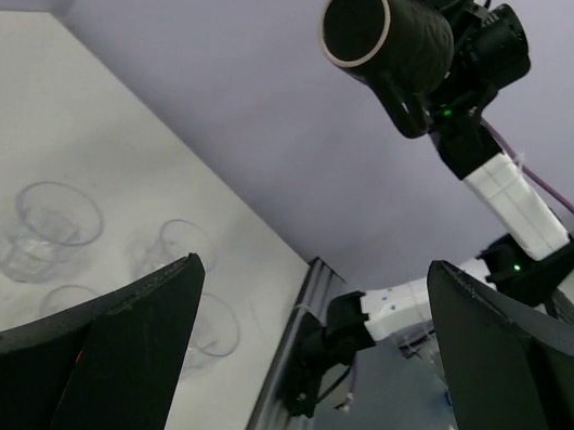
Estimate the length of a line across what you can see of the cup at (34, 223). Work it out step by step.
True size: about 9.5 cm
Edge pixels: (15, 202), (68, 261)
Size in the image = sqrt((68 - 15)^2 + (261 - 202)^2) = 79 px
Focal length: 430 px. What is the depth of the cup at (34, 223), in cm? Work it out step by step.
Distance = focal length * true size / size in the image = 430 * 9.5 / 79 = 51.7 cm
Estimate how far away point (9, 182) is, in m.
0.513
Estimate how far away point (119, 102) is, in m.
0.776
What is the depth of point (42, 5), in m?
0.760
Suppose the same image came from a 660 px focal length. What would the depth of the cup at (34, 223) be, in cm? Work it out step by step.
Distance = focal length * true size / size in the image = 660 * 9.5 / 79 = 79.4 cm
